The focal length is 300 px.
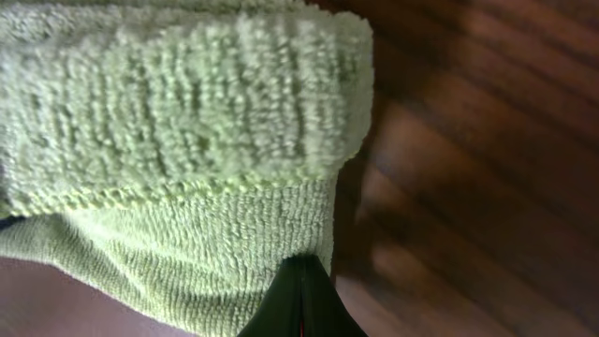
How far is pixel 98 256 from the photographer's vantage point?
12.2 centimetres

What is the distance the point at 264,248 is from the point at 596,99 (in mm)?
90

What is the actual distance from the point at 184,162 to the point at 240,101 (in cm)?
1.9

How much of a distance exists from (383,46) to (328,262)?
0.06 meters

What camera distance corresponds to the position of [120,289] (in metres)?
0.12

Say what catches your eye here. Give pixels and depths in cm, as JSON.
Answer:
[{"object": "cloth", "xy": [187, 122], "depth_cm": 6.8}]

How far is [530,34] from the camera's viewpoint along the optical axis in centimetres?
6.6

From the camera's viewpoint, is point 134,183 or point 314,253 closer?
point 134,183

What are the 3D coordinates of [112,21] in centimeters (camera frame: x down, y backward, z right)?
(-3.4, -7.1, -4.4)

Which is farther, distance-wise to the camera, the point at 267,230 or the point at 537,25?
the point at 267,230

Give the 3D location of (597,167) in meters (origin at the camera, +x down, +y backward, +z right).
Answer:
(0.000, -0.068, 0.068)

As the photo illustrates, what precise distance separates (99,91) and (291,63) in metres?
0.04

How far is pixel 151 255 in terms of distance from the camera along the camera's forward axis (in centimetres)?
11.1

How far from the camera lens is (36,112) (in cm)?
6.9

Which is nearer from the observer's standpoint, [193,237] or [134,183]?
[134,183]

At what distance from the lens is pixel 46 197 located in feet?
0.25

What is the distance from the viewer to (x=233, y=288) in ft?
0.34

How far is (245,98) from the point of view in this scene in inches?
2.59
